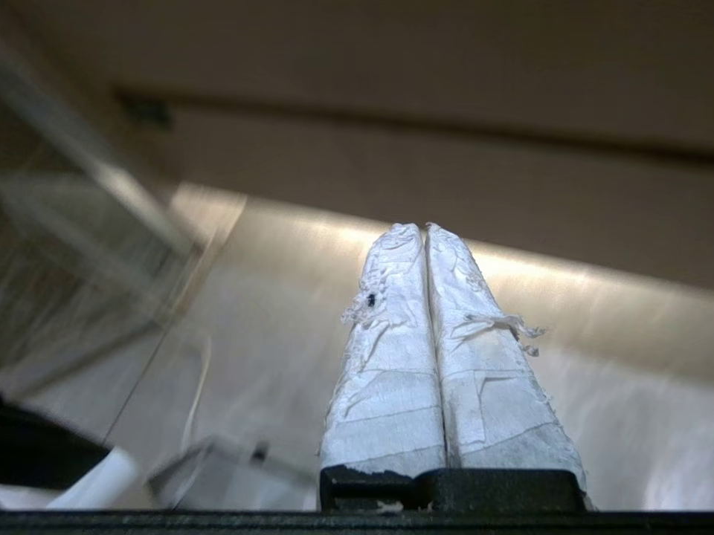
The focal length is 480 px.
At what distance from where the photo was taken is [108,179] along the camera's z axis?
0.959m

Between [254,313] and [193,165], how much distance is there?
1.292ft

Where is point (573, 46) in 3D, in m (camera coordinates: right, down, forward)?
(0.192, -0.196, 0.419)

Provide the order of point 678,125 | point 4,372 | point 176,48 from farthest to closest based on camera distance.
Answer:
point 4,372 > point 176,48 > point 678,125

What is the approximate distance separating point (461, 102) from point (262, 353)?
734 mm

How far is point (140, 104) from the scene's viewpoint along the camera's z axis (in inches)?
30.01

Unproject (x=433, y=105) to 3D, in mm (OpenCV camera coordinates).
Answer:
(87, -183, 541)

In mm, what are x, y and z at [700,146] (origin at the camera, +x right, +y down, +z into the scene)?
(338, -119, 459)

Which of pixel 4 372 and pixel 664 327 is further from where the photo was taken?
pixel 4 372

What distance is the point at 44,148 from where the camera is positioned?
87.2 centimetres

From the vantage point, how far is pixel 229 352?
3.601ft

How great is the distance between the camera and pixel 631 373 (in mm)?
830

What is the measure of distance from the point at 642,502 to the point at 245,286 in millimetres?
910

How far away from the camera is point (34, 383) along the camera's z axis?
1.186 m

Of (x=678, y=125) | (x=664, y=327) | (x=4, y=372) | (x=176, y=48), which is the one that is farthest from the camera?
(x=4, y=372)

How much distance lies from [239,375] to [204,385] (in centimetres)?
8.2

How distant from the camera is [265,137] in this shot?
71.6cm

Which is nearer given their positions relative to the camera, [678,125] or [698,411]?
[678,125]

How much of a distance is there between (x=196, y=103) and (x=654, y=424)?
884 mm

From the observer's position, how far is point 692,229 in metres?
0.563

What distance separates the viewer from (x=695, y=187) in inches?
19.89

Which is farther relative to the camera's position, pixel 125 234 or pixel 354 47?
pixel 125 234

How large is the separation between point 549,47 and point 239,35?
340 millimetres
